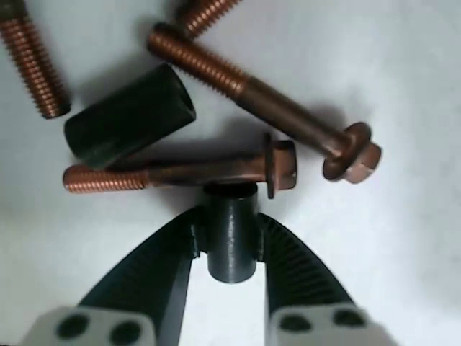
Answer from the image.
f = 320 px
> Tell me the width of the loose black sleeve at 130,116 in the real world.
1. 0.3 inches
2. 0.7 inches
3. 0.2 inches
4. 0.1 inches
2
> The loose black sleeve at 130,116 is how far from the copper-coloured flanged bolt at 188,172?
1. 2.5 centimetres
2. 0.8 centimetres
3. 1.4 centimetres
1
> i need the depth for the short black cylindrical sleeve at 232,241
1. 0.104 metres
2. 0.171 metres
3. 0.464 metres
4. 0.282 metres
1
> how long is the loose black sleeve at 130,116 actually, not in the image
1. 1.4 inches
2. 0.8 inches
1
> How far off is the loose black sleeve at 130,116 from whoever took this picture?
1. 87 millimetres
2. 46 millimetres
1
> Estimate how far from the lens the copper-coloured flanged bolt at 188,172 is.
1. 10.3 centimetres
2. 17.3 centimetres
1
